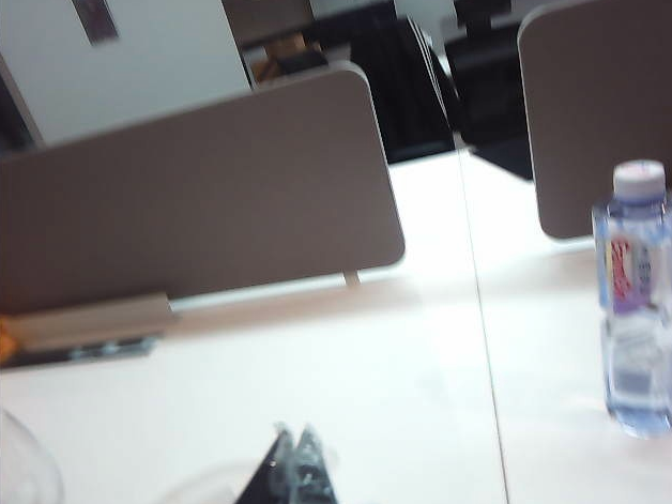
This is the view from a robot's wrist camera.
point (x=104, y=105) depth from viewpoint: 217.4 centimetres
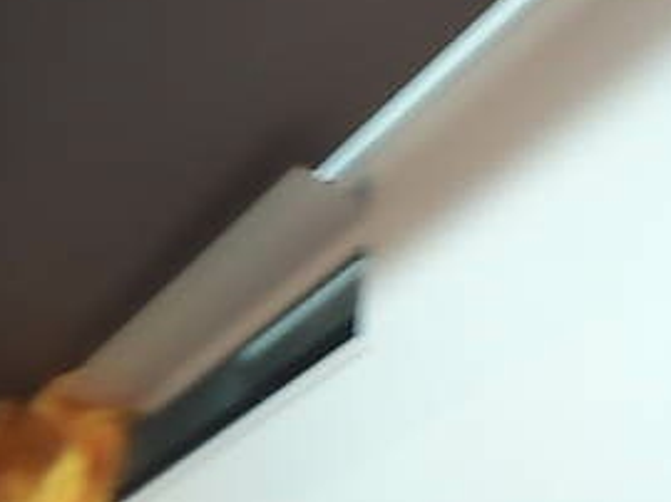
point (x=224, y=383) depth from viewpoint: 79.5 centimetres
